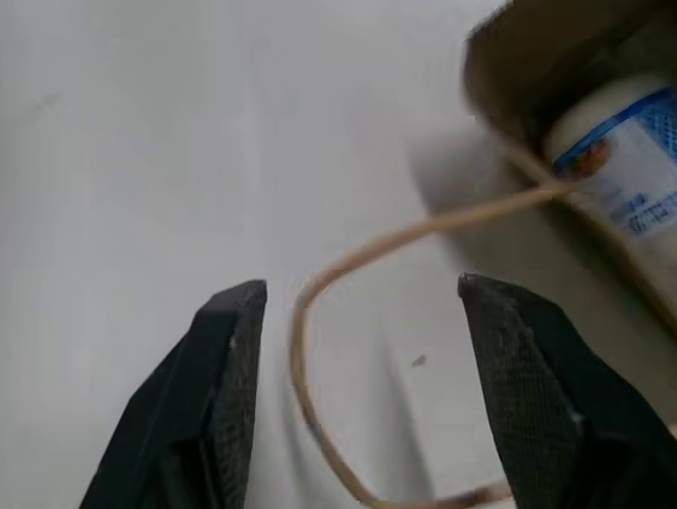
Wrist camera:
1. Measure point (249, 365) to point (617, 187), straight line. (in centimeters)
15.6cm.
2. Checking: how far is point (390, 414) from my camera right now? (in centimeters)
14.7cm.
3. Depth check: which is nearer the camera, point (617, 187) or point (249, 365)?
Point (249, 365).
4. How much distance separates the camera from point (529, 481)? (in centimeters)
7.3cm.
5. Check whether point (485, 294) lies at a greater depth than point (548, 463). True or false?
True.
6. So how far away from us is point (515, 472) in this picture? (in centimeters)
7.8cm.
